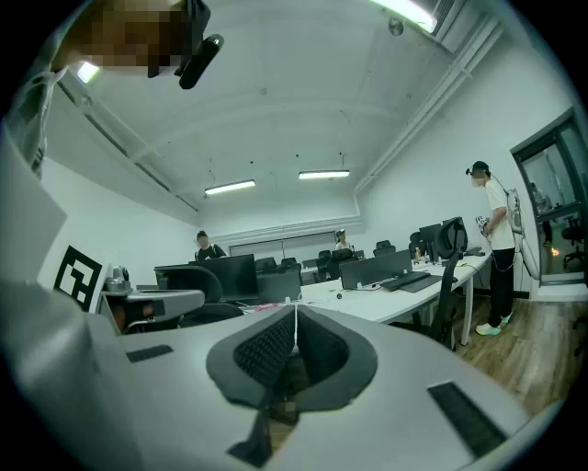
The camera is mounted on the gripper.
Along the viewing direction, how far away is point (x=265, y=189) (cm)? Depth: 401 cm.
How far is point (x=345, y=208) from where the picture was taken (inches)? 164 in from the camera.
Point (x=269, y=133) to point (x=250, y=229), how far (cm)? Around 246 cm, point to point.
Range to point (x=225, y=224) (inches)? Somewhere near 158 in.
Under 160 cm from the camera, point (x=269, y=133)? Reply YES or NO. NO
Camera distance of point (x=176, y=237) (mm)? Close to 2965 mm.
